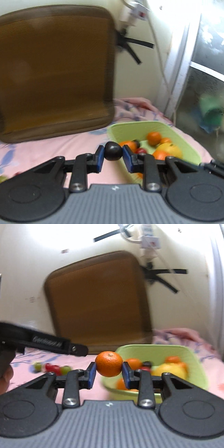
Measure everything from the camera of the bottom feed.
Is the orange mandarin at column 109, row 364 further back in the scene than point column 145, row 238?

No.

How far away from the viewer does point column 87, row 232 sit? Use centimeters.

37.2 cm.

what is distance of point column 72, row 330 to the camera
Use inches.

19.2 in.

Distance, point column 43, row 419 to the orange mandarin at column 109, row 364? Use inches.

3.6 in.

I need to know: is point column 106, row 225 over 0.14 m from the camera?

Yes.

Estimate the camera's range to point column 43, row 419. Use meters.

0.040 m.

